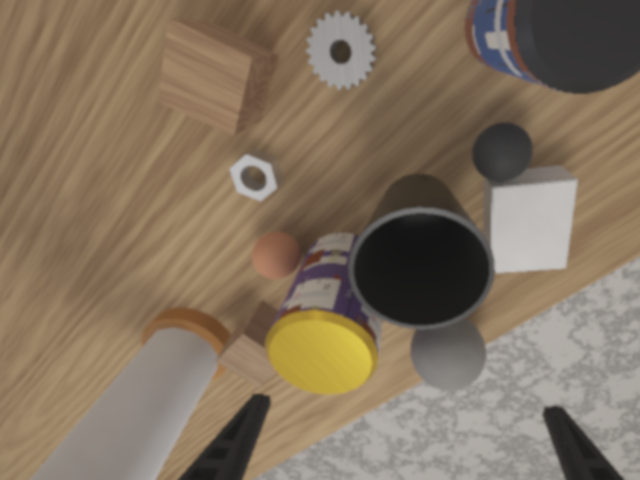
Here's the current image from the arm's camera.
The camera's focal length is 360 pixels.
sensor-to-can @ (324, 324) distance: 8.6 inches
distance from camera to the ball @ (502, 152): 8.4 inches
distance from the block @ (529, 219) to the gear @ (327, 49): 6.9 inches
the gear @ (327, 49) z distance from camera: 8.9 inches
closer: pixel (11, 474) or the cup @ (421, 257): the cup @ (421, 257)
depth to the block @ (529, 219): 9.2 inches
